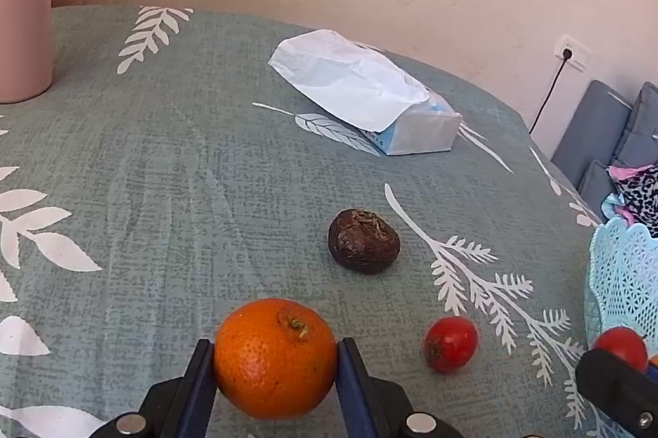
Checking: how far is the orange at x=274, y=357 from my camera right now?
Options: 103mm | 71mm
103mm
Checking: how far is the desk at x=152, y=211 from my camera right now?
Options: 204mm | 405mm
204mm
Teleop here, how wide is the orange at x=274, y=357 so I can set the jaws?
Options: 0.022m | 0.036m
0.036m
